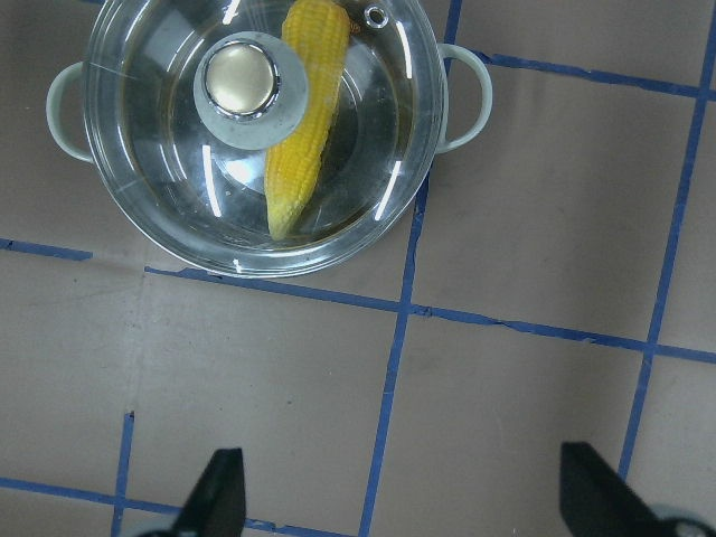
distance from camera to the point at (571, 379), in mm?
496

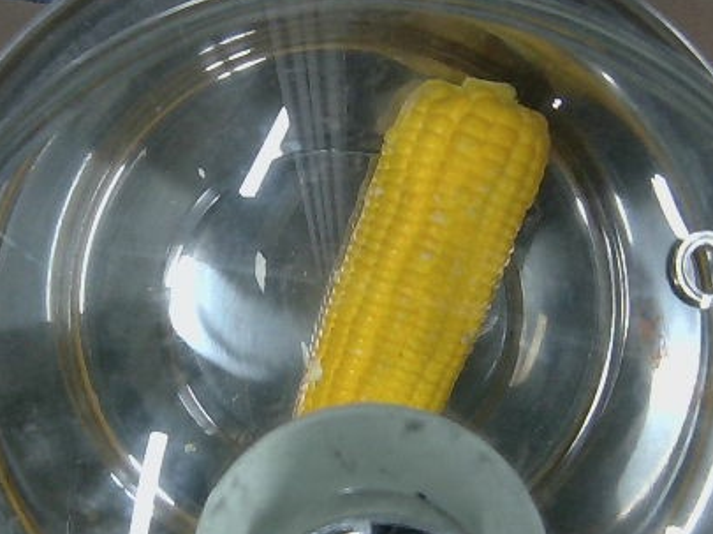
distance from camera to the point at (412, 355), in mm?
248

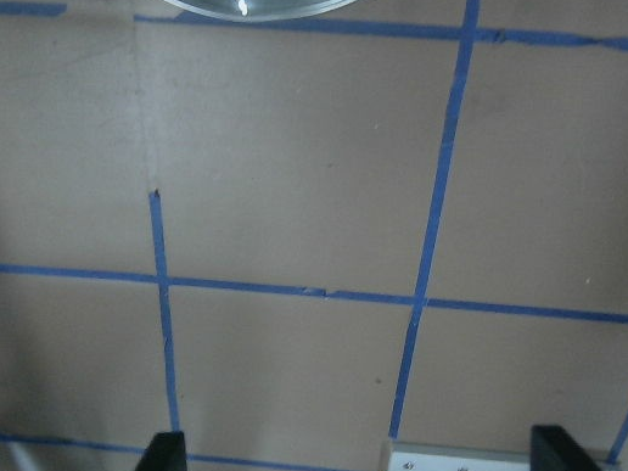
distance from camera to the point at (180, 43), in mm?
435

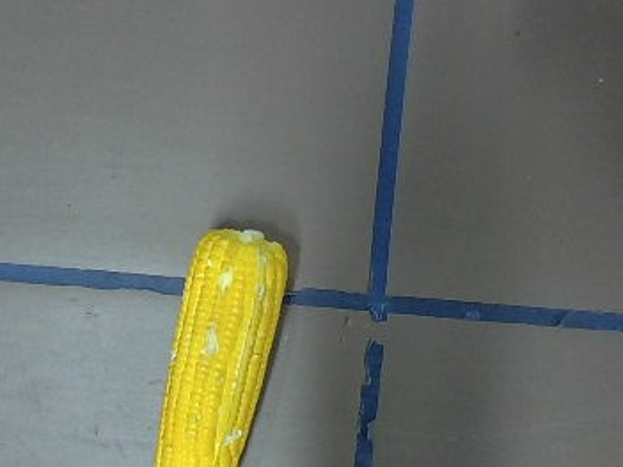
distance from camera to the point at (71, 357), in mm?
456

